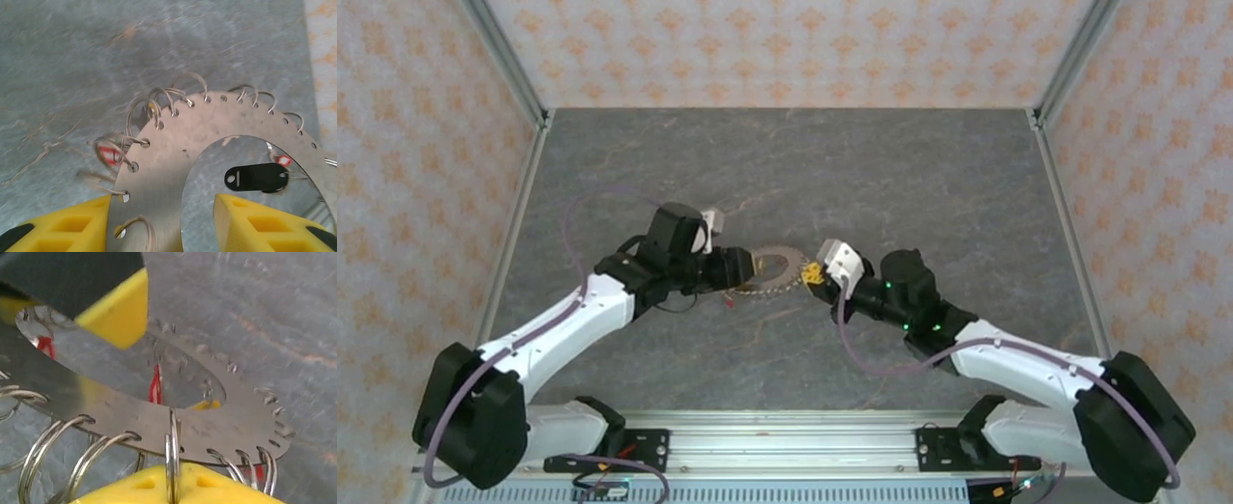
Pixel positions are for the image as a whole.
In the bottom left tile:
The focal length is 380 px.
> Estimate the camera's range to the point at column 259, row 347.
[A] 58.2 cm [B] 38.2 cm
B
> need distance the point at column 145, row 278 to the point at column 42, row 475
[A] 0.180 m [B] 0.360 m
A
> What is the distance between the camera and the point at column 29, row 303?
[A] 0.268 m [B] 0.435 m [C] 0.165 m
C
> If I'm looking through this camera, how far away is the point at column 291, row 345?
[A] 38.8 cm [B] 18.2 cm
A
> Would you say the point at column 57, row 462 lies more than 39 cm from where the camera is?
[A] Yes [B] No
B
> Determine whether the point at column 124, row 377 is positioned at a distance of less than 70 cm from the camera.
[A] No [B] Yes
B
